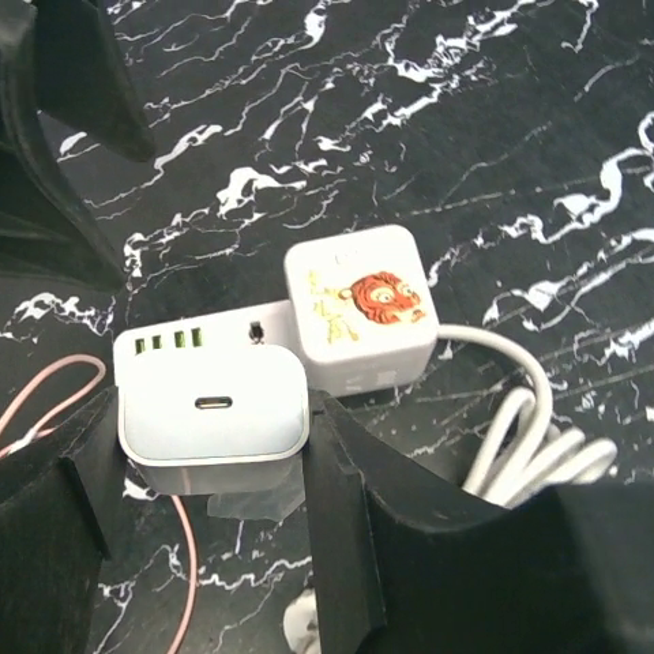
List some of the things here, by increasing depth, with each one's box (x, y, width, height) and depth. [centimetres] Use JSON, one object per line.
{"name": "white power cable", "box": [437, 324, 180, 184], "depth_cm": 26.0}
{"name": "white power strip", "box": [113, 300, 189, 87], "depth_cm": 30.9}

